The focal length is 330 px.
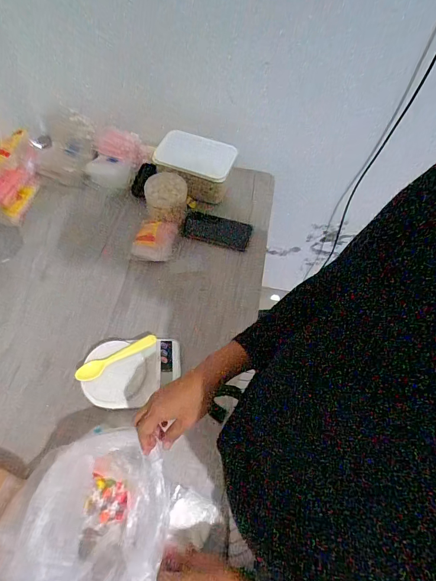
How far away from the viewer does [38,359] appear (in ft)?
2.106

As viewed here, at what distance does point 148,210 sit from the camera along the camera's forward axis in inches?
29.17

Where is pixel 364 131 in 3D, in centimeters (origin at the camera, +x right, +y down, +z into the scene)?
(34.7, -37.6, 82.9)

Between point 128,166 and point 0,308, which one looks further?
point 128,166

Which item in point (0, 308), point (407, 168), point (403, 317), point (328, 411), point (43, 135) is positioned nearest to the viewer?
point (403, 317)

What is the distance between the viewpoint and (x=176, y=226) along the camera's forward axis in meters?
0.752

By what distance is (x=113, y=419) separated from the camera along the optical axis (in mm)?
565

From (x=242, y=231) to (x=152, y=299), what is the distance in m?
0.268

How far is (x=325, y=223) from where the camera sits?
3.752ft

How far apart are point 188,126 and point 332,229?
0.620 metres

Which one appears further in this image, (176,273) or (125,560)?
(176,273)

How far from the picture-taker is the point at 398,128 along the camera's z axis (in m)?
0.859

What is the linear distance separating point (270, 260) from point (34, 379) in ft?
2.902

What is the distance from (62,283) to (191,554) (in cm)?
56.6

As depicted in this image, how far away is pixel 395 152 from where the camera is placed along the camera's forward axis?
92.0 cm

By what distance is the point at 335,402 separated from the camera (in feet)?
1.363

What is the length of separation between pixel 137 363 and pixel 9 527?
11.74 inches

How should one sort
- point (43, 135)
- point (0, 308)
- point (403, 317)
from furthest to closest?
point (43, 135) → point (0, 308) → point (403, 317)

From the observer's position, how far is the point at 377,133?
858 millimetres

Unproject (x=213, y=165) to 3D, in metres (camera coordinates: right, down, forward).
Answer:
(-0.013, -0.333, 0.905)

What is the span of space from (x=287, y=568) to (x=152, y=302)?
521 millimetres

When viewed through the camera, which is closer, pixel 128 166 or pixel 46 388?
pixel 46 388

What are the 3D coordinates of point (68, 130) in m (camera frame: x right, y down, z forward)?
(-0.352, -0.375, 0.787)
